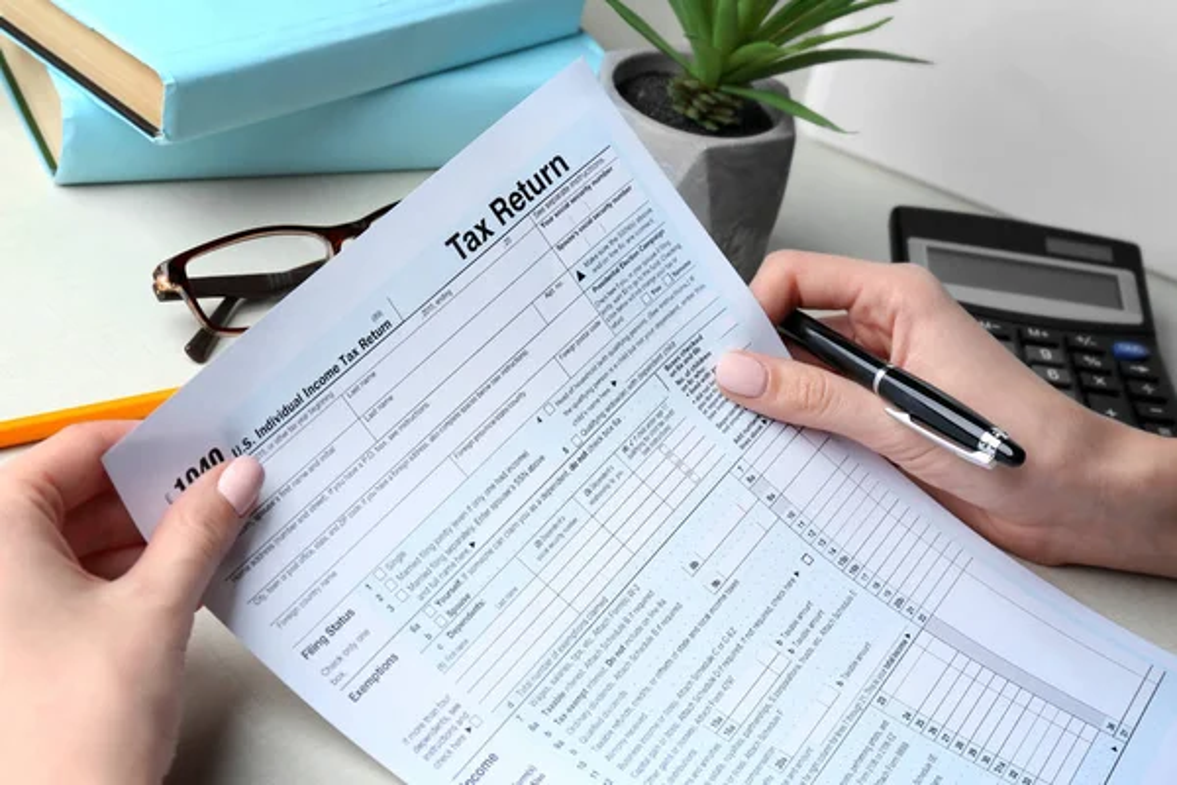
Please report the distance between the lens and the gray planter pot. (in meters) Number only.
0.704

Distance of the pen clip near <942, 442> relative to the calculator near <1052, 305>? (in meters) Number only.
0.176

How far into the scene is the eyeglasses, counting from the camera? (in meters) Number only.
0.730

